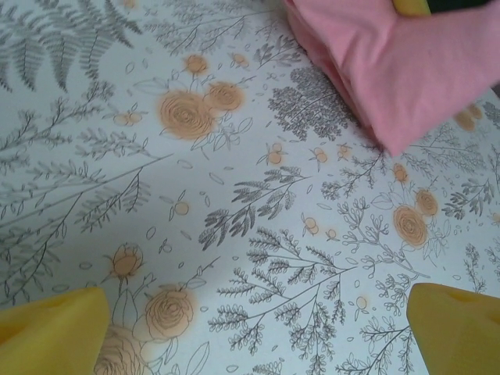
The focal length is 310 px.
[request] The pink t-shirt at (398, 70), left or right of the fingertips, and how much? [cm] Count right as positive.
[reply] 12
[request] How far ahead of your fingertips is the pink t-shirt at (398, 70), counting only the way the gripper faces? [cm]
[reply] 21
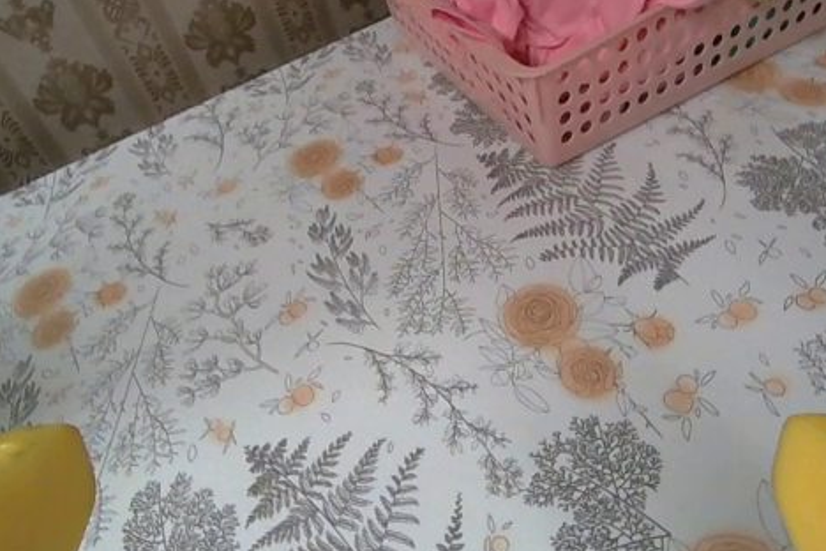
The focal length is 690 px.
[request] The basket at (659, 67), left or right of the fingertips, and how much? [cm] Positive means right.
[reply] 15
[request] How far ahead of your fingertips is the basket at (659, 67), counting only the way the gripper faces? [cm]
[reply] 35
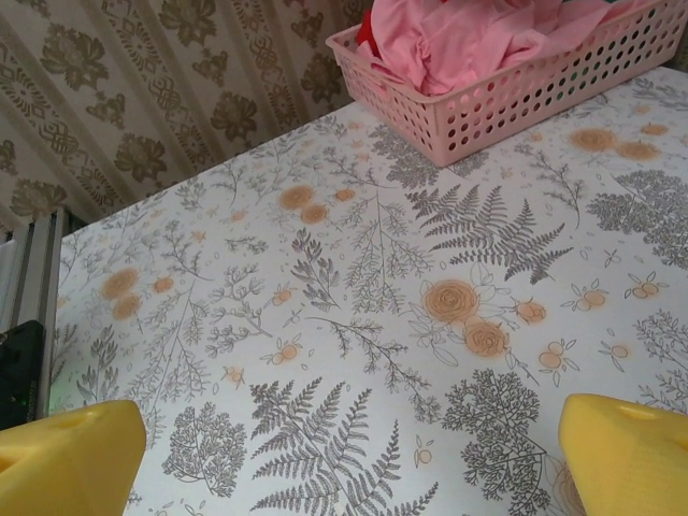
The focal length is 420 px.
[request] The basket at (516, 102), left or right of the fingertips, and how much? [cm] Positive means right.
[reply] 17
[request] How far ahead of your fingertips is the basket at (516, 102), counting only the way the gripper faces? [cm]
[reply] 37
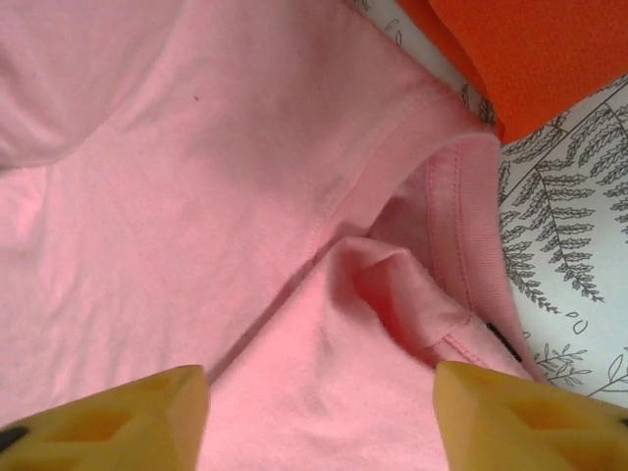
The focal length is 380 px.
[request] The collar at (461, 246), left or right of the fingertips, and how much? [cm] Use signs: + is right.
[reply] 5
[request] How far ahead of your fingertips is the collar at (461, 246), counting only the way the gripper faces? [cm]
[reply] 5
